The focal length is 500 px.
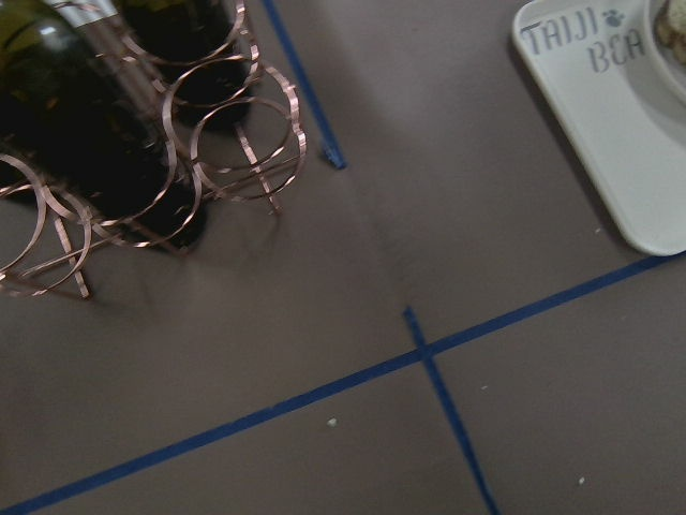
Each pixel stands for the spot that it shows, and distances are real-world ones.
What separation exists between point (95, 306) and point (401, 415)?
26.5 centimetres

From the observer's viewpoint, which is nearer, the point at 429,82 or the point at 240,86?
the point at 240,86

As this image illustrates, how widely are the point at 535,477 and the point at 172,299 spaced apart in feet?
1.07

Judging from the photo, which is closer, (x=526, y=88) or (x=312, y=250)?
(x=312, y=250)

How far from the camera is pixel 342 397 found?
15.78 inches

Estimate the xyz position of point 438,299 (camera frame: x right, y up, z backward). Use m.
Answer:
(0.080, -0.033, -0.419)

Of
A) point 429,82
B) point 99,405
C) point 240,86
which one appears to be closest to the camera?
point 99,405

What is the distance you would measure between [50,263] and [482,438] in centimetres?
38.2

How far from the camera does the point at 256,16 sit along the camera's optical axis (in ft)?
1.54

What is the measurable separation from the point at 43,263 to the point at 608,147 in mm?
504

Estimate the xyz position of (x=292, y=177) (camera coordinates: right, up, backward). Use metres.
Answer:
(-0.045, 0.072, -0.434)

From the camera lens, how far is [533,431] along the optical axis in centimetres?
39.9

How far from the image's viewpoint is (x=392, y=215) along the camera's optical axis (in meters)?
0.43

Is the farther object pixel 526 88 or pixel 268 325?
pixel 526 88

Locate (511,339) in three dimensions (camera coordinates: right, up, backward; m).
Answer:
(0.140, -0.066, -0.414)

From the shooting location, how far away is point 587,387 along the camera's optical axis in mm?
408

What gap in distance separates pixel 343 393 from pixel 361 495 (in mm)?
78

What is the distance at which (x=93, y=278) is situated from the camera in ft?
1.36

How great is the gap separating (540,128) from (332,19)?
8.64 inches

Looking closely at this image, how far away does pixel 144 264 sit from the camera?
16.49 inches

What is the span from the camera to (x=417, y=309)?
41.7 centimetres

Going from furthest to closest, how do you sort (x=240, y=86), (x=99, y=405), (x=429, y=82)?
(x=429, y=82), (x=240, y=86), (x=99, y=405)

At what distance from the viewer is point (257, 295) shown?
41.5 centimetres
